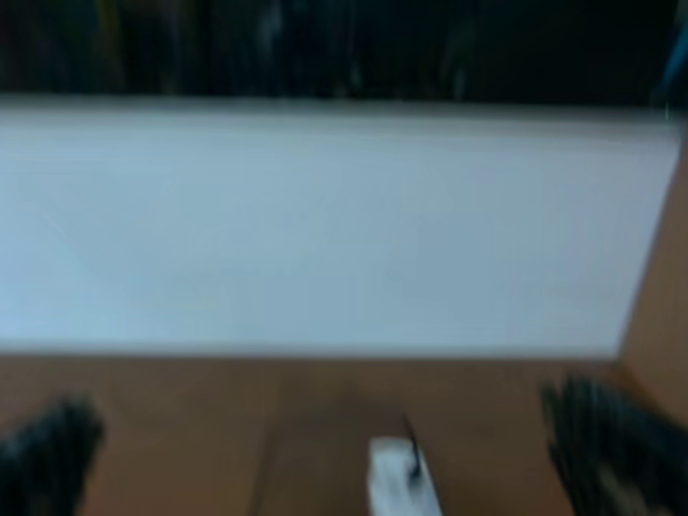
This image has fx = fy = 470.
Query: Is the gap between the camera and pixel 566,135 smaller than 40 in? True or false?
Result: true
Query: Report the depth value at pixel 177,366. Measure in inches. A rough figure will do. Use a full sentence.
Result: Pixel 177,366 has a depth from the camera of 28 in.
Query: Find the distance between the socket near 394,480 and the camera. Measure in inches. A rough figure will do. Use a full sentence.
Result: Looking through the camera, the socket near 394,480 is about 20 in away.
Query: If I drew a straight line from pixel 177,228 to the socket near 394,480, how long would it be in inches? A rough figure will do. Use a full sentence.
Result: Pixel 177,228 and the socket near 394,480 are 17 in apart.
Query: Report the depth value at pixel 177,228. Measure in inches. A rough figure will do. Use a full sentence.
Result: The camera depth at pixel 177,228 is 25 in.
